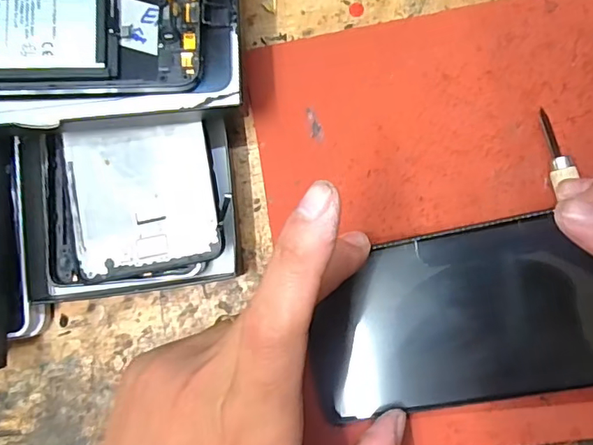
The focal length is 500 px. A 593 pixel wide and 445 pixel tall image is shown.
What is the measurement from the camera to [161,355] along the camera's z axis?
0.203 metres

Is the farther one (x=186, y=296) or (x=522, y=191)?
(x=186, y=296)

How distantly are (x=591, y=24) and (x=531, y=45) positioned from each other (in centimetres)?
2.9

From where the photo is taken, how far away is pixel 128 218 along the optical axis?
24.5 centimetres

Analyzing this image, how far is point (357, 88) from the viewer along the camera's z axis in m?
0.242

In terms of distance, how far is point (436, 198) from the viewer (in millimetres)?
232

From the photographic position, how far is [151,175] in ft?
0.796

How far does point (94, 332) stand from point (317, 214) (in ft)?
0.536

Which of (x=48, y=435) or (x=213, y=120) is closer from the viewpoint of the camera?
(x=213, y=120)

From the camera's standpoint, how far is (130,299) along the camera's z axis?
0.259 m

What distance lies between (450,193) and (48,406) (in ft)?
0.729

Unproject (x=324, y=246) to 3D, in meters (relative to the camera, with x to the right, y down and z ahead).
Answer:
(0.009, 0.007, 0.150)

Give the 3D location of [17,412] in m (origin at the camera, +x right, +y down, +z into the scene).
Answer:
(-0.137, 0.093, 0.264)

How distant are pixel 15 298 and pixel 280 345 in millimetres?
160

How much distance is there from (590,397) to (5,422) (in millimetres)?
276

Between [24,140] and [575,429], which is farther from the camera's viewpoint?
[24,140]

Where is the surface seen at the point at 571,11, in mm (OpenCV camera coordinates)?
(131, -101, 225)

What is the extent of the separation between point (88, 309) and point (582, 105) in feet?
0.851

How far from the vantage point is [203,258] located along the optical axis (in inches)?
9.28

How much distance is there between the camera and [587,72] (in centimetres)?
22.2

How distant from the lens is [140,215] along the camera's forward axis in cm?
24.3
